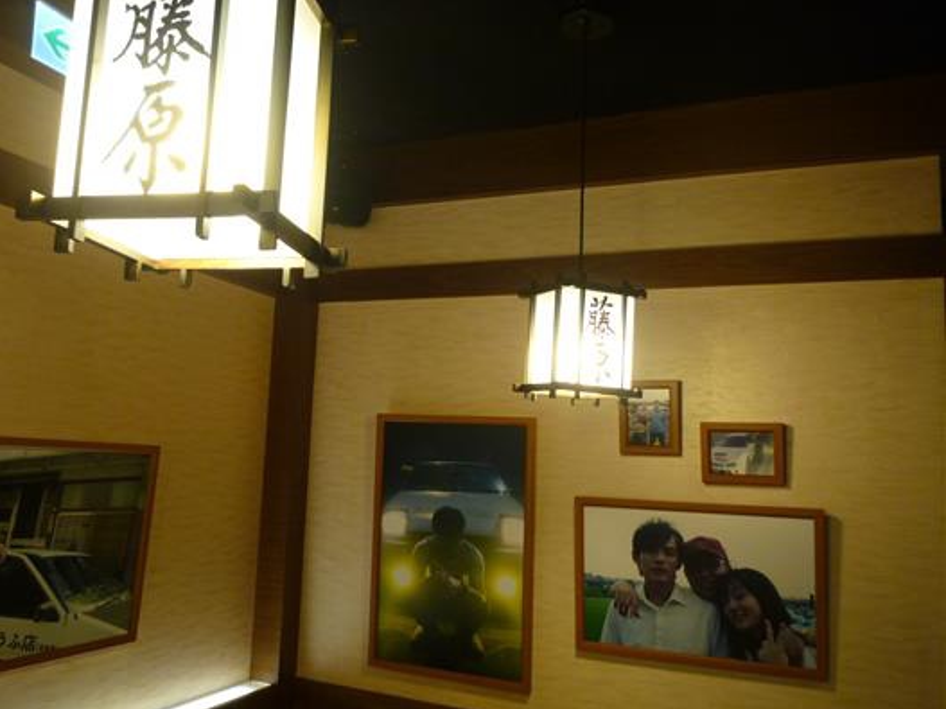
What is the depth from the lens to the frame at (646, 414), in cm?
237.1
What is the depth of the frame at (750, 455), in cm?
225.5
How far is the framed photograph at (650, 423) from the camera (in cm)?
237.1
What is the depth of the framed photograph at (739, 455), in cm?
225.5
